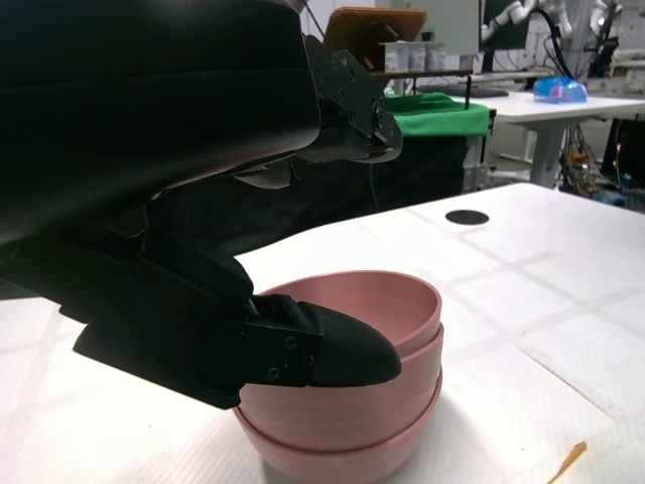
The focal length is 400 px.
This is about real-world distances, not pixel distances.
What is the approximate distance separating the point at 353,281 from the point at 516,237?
339mm

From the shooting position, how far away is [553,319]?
35.4 centimetres

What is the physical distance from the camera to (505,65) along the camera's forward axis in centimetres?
305.2

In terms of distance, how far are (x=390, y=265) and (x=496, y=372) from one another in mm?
190

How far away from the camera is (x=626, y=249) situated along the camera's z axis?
0.47 meters

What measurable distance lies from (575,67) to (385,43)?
209.7cm

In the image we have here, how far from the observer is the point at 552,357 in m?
0.31

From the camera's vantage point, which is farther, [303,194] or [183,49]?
[303,194]

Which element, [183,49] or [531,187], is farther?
[531,187]

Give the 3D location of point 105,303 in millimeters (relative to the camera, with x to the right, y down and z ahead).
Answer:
(-47, 13, 83)

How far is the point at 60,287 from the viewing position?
7.9 centimetres

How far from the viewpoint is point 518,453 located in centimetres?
23.6

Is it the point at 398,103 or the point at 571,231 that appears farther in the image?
the point at 398,103

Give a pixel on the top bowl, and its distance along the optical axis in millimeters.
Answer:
[383, 304], 262 millimeters

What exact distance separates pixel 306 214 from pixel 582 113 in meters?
0.82

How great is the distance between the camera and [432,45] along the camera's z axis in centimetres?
94.9

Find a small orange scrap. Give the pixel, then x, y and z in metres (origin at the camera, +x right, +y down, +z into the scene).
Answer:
[569, 459], at (0.141, 0.127, 0.230)

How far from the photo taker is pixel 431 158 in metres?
0.95

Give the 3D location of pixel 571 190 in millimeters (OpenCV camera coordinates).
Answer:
(1379, -294, 2239)
